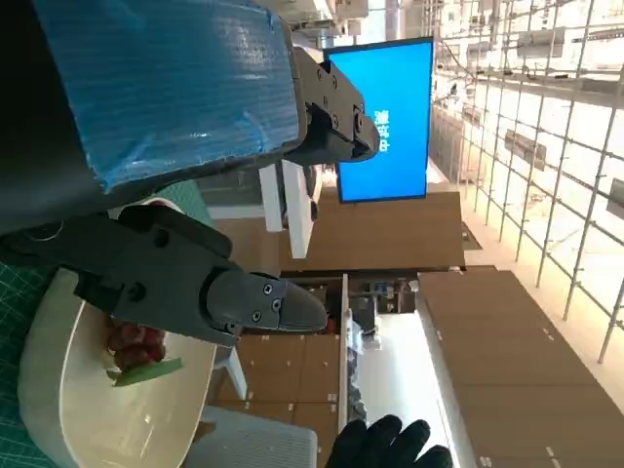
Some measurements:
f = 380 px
The point at (372, 373) or the point at (97, 438): which one is farther away from the camera?
I'd go with the point at (372, 373).
how far is it the point at (131, 340) to the point at (97, 438)
The distance is about 0.09 m.
So how far is the point at (424, 27) from the point at (372, 373)?
approx 4.34 m
What's the distance to the point at (424, 27) from the camera position?
About 4.88 m.
the camera and the point at (319, 239) less than 2.6 m apart?
no
